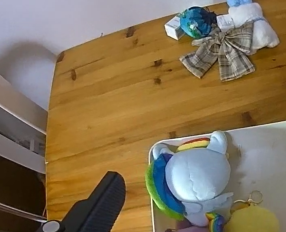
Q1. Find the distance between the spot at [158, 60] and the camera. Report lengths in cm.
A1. 51.3 cm

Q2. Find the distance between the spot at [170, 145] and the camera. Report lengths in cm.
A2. 33.1 cm

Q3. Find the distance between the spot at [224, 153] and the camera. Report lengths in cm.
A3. 29.6 cm

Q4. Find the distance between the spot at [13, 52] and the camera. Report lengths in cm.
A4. 62.2 cm

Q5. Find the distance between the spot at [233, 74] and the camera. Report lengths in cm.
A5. 42.8 cm

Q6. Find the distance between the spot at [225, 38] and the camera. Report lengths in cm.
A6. 44.3 cm

